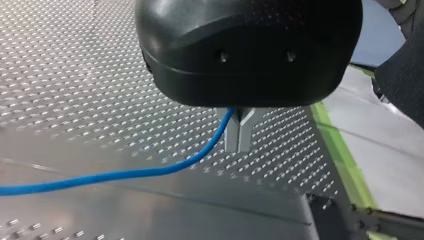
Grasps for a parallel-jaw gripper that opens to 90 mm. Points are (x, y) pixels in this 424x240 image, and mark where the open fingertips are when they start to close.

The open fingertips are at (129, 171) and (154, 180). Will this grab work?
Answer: No

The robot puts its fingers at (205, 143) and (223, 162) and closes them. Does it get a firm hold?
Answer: No

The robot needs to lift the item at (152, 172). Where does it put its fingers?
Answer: [[136, 166], [147, 185]]

